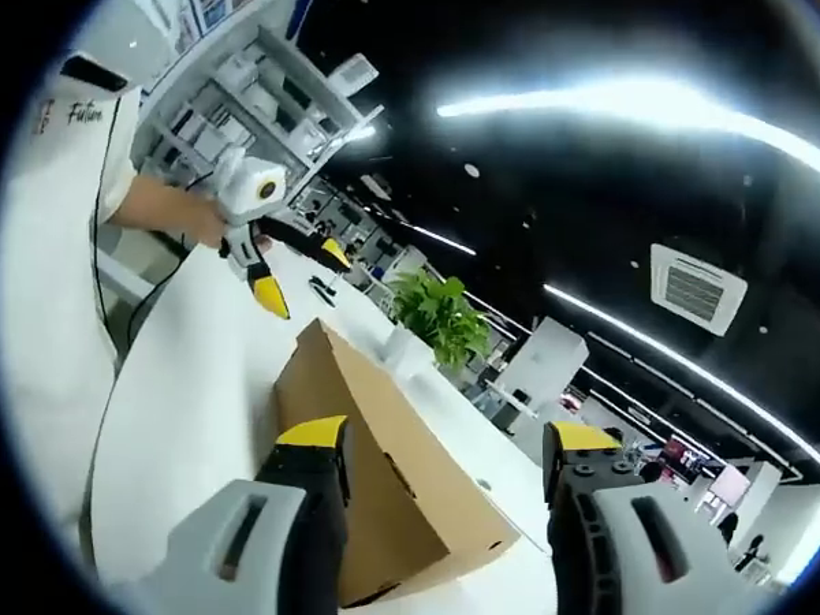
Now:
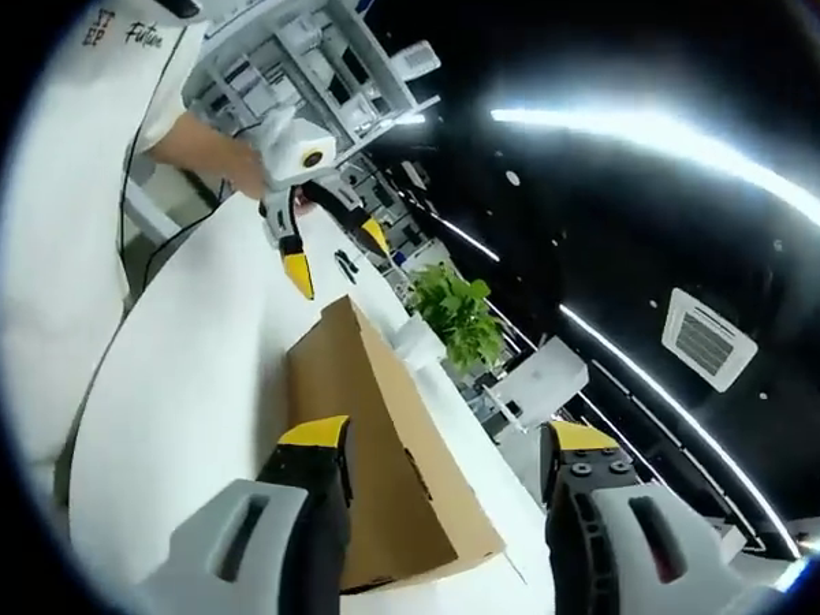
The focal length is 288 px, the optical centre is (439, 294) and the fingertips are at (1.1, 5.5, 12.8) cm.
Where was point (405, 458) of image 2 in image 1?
[387, 463]
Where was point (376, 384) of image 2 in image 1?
[354, 402]
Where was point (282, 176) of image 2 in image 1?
[241, 210]
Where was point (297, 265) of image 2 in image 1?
[267, 289]
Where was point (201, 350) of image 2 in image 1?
[190, 402]
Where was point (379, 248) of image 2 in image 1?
[345, 266]
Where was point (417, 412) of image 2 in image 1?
[407, 422]
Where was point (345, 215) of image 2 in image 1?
[304, 243]
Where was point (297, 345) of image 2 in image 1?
[280, 378]
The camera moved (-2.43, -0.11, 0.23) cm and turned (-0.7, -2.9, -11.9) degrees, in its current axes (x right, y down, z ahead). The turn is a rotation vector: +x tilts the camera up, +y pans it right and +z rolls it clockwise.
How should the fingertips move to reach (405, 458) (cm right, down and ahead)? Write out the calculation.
In image 1: (387, 463)
Lens distortion: too large to triangulate
Depth ≈ 15.8 cm
Right of the camera ≈ -2.1 cm
Down from the camera ≈ 10.2 cm
From the fingertips = (right, down, depth) - fingertips = (-2.1, 10.2, 15.8) - (1.1, 5.5, 12.8) = (-3.2, 4.7, 3.0) cm
Would the fingertips close on that exact spot? no
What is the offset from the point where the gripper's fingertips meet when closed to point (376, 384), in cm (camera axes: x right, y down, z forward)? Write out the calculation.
In image 1: (354, 402)
Lens distortion: too large to triangulate
Depth ≈ 21.3 cm
Right of the camera ≈ -4.9 cm
Down from the camera ≈ 7.0 cm
From the fingertips = (right, down, depth) - fingertips = (-4.9, 7.0, 21.3) - (1.1, 5.5, 12.8) = (-6.0, 1.5, 8.5) cm
Would the fingertips close on that exact spot? no
